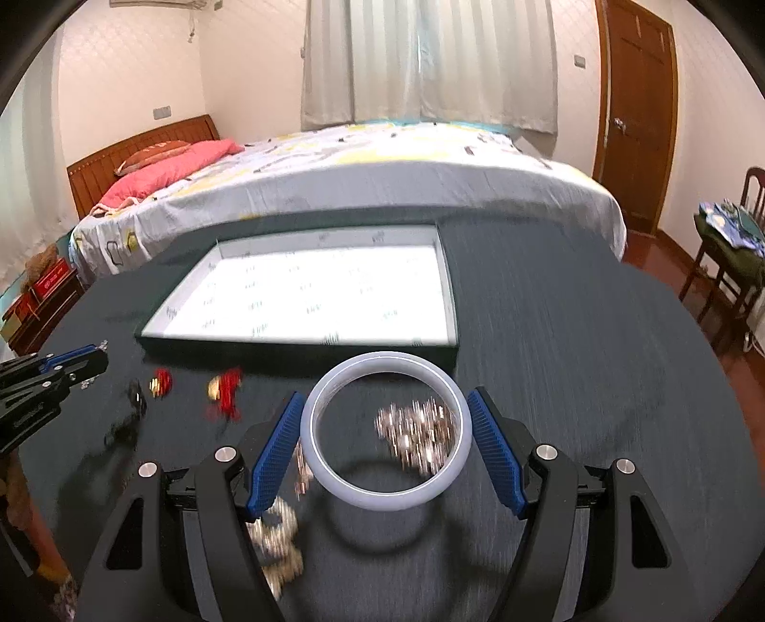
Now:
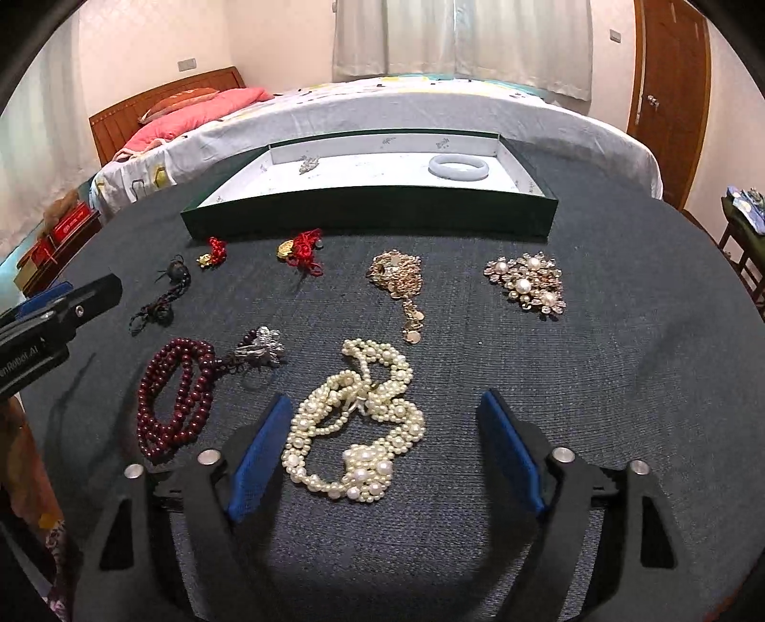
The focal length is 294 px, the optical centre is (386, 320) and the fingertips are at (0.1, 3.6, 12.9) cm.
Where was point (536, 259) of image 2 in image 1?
[423, 411]
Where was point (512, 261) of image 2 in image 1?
[400, 411]
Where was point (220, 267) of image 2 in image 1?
[166, 398]
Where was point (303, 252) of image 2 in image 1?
[226, 396]
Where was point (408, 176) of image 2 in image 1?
[332, 287]
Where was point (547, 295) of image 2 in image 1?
[426, 453]
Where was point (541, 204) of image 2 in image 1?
[442, 352]
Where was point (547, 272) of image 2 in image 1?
[433, 427]
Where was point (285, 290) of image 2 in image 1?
[212, 433]
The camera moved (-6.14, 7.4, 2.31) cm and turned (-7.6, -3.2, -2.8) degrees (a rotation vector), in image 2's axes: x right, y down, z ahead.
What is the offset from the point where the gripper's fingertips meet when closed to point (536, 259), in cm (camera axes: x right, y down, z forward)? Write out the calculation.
In image 1: (423, 411)
Lens distortion: too large to triangulate
Depth by eye ≈ 16.1 cm
Right of the camera ≈ 9.2 cm
Down from the camera ≈ -3.8 cm
Offset = (right, down, depth) − fingertips = (9.2, -3.8, 16.1) − (0.1, 3.6, 12.9) = (9.1, -7.4, 3.2) cm
Is that point where the fingertips would close? no
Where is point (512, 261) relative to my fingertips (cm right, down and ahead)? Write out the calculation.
In image 1: (400, 411)
Lens distortion: too large to triangulate
Depth by eye ≈ 17.0 cm
Right of the camera ≈ 7.9 cm
Down from the camera ≈ -3.8 cm
Offset = (right, down, depth) − fingertips = (7.9, -3.8, 17.0) − (0.1, 3.6, 12.9) = (7.8, -7.4, 4.1) cm
Is that point where the fingertips would close? no
